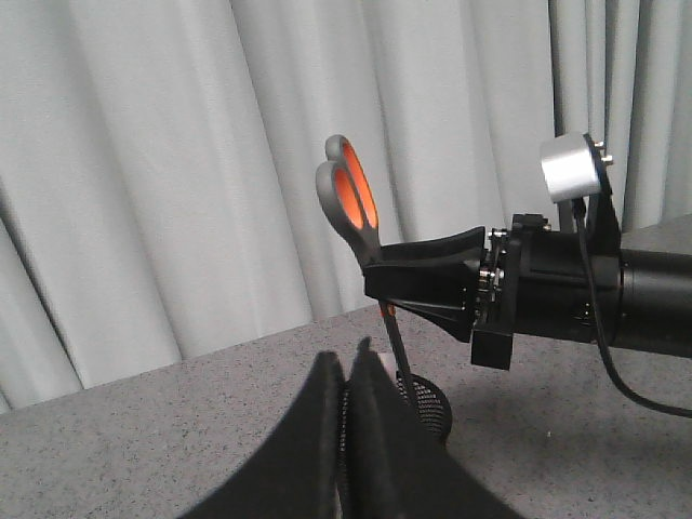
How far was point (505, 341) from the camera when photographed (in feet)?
0.91

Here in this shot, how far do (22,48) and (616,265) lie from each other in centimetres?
49.5

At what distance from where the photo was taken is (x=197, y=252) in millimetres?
606

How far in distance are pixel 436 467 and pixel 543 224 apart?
0.26 m

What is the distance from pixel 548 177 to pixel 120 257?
0.44 m

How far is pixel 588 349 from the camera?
0.55m

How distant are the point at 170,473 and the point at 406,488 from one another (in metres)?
0.46

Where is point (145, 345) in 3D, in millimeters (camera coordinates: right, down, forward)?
(-223, 119, 593)

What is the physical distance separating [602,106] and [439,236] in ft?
0.95

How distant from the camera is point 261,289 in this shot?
0.61 m

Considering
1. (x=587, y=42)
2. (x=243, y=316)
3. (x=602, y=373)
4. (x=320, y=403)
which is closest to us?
(x=320, y=403)

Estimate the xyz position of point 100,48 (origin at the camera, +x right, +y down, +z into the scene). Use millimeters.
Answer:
(-238, -183, 519)

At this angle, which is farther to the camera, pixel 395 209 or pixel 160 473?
pixel 395 209

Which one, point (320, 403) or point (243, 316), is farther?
point (243, 316)

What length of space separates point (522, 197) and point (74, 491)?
620mm

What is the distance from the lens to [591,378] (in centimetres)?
50.5

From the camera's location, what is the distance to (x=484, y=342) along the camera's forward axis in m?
0.28

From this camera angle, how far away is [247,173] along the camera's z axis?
55.2 centimetres

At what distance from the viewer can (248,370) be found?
585 mm

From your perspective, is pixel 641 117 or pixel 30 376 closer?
pixel 30 376

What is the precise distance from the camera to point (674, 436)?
43.3 cm

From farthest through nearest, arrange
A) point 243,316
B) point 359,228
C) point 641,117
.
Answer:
1. point 641,117
2. point 243,316
3. point 359,228

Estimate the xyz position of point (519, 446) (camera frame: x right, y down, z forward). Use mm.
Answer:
(142, 172, 443)
